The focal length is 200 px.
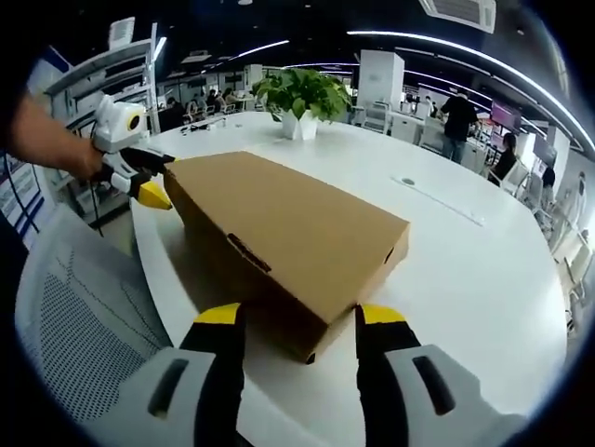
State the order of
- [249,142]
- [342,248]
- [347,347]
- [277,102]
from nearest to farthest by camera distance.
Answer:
[342,248], [347,347], [277,102], [249,142]

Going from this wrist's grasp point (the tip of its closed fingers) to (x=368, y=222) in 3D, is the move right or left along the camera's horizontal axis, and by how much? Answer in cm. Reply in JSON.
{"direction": "right", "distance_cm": 4.6}

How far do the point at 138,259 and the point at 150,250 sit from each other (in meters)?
0.04

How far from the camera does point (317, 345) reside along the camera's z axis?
87mm

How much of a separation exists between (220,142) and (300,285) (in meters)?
0.80

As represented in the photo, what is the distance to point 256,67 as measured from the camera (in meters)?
5.31

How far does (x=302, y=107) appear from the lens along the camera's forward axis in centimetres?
56.6

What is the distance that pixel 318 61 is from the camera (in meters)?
4.97

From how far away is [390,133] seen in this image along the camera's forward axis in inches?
109.28

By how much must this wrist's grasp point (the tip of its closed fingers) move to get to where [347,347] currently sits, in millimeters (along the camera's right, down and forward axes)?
(39, 75, 37)

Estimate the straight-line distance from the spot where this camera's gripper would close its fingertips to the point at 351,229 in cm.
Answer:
5.8

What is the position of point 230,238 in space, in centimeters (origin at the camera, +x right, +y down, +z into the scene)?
(-4.4, 1.2, 12.2)

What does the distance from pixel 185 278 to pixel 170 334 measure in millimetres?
83

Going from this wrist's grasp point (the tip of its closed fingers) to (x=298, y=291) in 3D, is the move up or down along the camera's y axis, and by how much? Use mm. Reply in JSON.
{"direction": "up", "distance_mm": 20}

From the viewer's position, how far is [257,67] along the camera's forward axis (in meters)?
5.33

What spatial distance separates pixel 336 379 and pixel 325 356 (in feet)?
0.09

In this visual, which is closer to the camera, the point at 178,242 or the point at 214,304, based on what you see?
the point at 214,304

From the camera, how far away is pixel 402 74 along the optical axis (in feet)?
12.83

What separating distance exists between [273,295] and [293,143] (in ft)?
2.23

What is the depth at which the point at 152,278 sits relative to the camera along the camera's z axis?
213 millimetres

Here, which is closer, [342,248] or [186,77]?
[342,248]

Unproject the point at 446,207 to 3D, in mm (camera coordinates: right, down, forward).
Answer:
(371, -32, 386)

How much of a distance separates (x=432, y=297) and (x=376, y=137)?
91.0 cm

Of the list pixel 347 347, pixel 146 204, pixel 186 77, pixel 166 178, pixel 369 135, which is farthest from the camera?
pixel 186 77

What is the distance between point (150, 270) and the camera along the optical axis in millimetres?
224

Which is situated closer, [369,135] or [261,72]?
[369,135]

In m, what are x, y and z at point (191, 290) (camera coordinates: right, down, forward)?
(-0.134, 0.088, 0.211)
